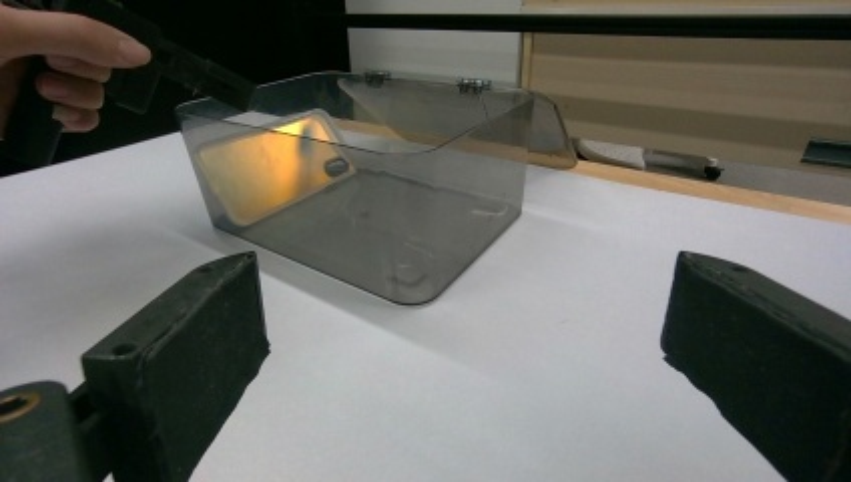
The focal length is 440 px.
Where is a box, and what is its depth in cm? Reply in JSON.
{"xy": [362, 175], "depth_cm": 23.5}
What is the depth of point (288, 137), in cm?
25.3
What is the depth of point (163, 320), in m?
0.07
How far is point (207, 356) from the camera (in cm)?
7.2
